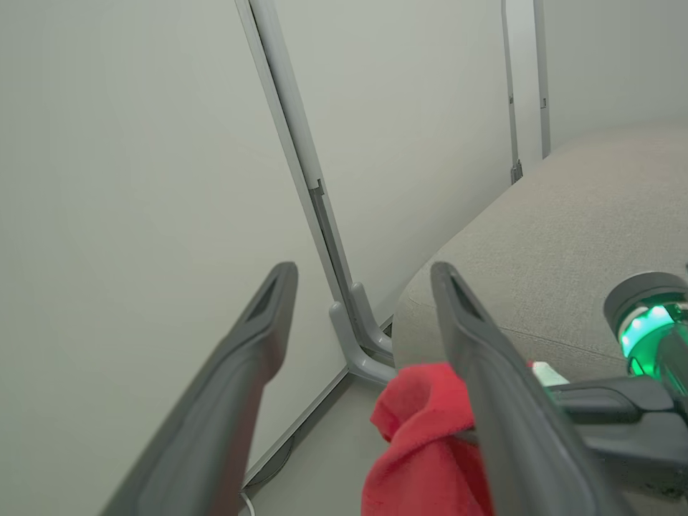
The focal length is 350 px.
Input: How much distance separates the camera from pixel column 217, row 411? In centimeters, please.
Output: 6.6 cm
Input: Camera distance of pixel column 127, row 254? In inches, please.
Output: 19.3 in
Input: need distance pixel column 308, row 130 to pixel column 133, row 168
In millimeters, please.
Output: 316 mm
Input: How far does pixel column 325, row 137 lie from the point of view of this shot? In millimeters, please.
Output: 714 mm
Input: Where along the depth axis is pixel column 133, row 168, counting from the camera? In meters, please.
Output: 0.482 m
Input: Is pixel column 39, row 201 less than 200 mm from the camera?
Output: No
